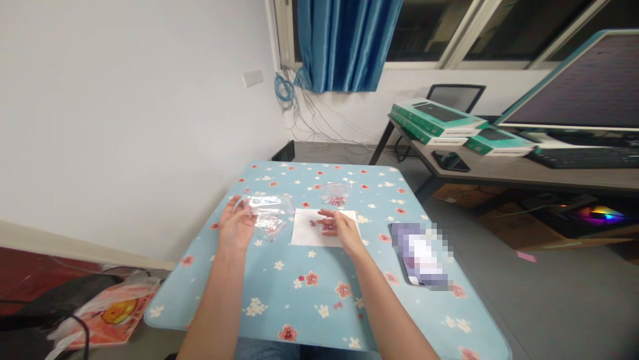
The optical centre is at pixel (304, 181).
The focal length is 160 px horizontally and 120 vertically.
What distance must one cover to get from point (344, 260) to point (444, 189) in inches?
56.81

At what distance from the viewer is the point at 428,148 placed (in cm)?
65.8

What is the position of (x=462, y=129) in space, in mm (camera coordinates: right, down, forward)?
(610, -265, 617)

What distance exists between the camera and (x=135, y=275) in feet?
2.899

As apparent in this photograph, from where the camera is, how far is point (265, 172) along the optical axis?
608mm

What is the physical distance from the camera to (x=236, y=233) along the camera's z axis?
0.985 feet

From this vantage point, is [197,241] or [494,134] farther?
[494,134]

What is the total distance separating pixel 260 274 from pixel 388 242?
0.985 ft

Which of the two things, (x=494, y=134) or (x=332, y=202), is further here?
(x=494, y=134)

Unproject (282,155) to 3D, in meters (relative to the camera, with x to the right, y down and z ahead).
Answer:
(-0.196, -0.288, 1.366)

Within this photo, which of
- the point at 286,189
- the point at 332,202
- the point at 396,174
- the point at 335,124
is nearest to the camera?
the point at 332,202

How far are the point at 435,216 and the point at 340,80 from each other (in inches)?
69.52

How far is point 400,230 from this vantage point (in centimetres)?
39.6

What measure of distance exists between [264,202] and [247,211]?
0.043 meters

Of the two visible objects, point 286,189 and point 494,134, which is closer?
point 286,189

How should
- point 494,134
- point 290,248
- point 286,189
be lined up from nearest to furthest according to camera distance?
point 290,248 < point 286,189 < point 494,134

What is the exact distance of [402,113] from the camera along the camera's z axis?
886 mm

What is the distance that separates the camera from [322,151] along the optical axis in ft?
6.682

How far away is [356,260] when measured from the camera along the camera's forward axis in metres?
0.300

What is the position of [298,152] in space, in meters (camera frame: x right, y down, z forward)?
(-0.078, -0.475, 1.985)

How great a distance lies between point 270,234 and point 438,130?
0.818 m

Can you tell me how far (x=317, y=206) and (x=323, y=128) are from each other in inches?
74.10

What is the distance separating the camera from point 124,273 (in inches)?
35.82
